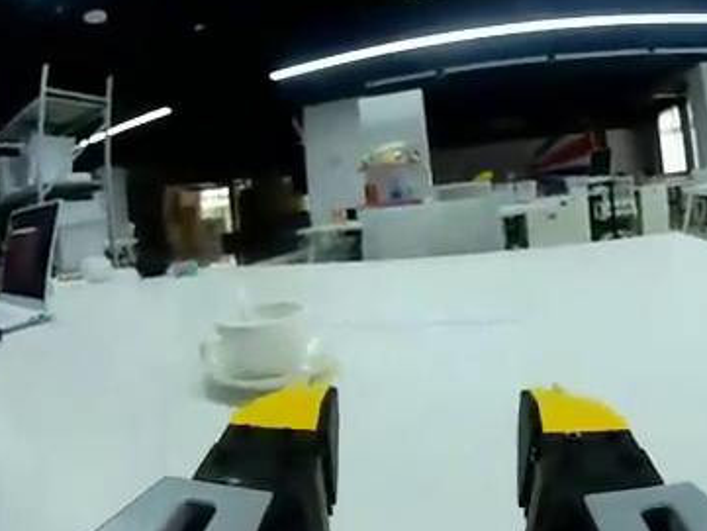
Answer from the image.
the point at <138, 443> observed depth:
0.30 metres
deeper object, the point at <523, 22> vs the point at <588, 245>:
The point at <523, 22>
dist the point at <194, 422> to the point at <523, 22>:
4.15 metres
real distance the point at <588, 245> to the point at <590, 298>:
0.48 metres
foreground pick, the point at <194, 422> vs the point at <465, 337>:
The point at <194, 422>
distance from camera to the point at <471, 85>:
4.88 metres
